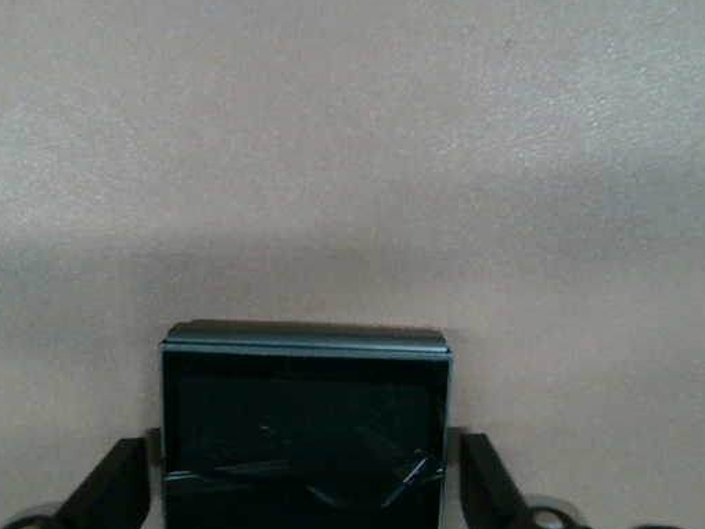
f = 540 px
estimated depth of pixel (589, 166): 5.5 inches
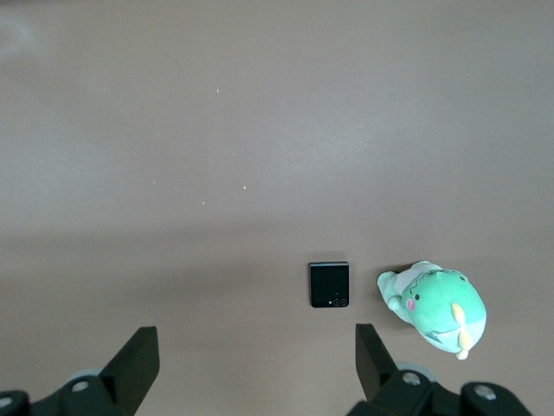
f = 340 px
estimated depth of pixel (399, 295): 20.6 inches
